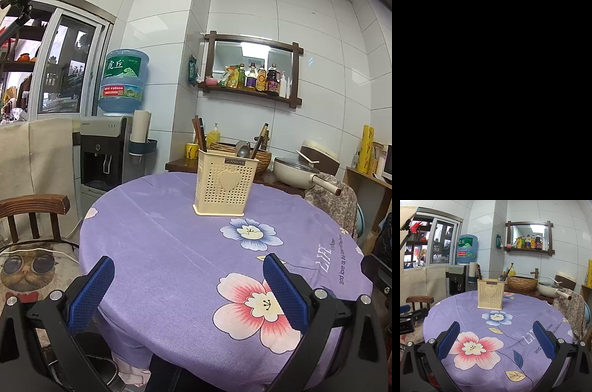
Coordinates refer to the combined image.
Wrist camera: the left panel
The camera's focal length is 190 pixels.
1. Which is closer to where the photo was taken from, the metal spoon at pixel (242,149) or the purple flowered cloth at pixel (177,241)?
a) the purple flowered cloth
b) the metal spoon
a
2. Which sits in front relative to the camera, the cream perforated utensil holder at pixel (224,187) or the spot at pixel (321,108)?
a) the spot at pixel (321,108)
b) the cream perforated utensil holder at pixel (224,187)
b
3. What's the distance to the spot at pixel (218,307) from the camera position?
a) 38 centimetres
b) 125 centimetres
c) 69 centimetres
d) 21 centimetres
d
